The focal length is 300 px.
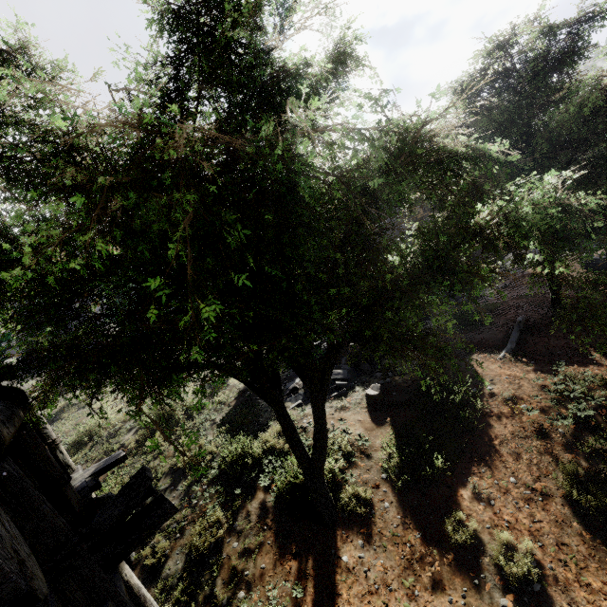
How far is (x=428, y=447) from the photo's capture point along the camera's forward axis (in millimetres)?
7090

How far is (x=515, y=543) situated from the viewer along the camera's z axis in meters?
5.22

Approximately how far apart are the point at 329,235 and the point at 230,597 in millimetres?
6850

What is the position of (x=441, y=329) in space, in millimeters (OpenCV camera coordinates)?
(5396, 1020, 11867)

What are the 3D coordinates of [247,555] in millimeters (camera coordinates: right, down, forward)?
(-1153, 5147, 6203)

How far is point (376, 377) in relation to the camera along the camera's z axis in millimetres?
10594

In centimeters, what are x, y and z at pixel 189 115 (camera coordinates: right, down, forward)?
(-166, -274, 442)

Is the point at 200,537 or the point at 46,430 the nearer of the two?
the point at 46,430

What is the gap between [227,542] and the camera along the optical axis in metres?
6.52

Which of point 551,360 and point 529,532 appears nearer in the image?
point 529,532

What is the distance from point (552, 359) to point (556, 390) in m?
1.58

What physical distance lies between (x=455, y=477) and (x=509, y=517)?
1094 mm

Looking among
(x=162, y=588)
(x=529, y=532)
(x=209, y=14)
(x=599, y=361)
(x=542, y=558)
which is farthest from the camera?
(x=599, y=361)

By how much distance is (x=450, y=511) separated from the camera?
590cm

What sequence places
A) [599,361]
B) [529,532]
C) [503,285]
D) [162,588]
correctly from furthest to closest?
[503,285] → [599,361] → [162,588] → [529,532]

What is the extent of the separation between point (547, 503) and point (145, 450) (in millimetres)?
10765

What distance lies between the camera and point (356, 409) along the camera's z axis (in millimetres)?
9258

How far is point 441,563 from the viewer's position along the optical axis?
5.28m

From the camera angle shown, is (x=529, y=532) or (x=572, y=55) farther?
(x=572, y=55)

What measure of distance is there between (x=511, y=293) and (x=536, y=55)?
33.3 feet

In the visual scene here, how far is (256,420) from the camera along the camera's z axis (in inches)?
391

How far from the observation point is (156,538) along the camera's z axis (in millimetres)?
7004

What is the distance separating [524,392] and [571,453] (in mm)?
1799
